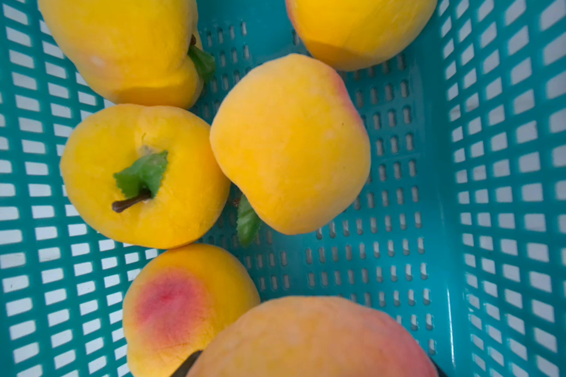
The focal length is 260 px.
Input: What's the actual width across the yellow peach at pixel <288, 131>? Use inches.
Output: The physical width of the yellow peach at pixel <288, 131> comes out to 2.4 inches.
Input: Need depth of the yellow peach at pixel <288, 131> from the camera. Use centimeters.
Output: In this image, the depth of the yellow peach at pixel <288, 131> is roughly 10.2 centimeters.
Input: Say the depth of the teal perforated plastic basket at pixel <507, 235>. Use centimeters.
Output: From where the picture was taken, the teal perforated plastic basket at pixel <507, 235> is about 11.5 centimeters away.
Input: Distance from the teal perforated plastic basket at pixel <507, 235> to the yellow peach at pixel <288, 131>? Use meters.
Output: The teal perforated plastic basket at pixel <507, 235> lies at a distance from the yellow peach at pixel <288, 131> of about 0.105 meters.
